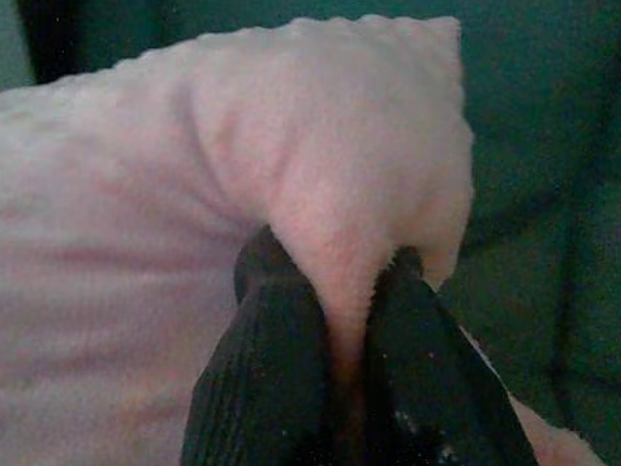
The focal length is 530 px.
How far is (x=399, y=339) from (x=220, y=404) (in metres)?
0.023

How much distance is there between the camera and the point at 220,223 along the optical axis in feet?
0.340

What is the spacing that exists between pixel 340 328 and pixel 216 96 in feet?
0.177

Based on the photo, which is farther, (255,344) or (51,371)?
(51,371)

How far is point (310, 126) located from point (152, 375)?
0.049 metres

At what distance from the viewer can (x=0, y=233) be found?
10.3cm

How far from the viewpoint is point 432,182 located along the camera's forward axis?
9.3cm

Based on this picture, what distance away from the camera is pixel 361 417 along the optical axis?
0.231 ft

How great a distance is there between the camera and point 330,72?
9.4cm

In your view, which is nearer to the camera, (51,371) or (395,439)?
(395,439)

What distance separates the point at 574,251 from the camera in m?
0.583

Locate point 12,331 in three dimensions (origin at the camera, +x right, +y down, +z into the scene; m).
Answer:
(-0.052, 0.017, 0.089)

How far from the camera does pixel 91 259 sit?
10.2 centimetres

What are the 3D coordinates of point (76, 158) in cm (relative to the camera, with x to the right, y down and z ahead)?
(-5.3, -1.7, 11.6)

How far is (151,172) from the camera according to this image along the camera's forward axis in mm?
107

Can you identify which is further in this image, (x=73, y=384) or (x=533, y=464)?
(x=73, y=384)

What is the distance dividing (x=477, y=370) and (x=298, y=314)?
2.3 centimetres

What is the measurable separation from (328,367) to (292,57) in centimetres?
5.8

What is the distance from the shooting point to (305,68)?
94mm

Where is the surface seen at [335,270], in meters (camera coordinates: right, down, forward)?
(0.003, 0.005, 0.072)

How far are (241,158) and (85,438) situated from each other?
0.169 ft
